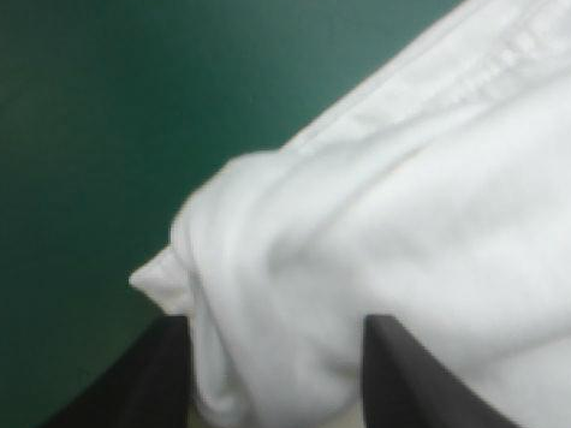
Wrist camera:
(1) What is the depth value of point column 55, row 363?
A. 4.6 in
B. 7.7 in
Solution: B
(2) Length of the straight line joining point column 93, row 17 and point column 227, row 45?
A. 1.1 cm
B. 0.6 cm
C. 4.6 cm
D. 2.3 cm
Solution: C
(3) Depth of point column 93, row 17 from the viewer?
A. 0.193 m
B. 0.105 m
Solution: A
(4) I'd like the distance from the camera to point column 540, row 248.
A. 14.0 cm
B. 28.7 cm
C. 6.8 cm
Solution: A
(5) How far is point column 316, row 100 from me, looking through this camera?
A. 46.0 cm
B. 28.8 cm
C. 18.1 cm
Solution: C
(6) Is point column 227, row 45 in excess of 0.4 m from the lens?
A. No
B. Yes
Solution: A
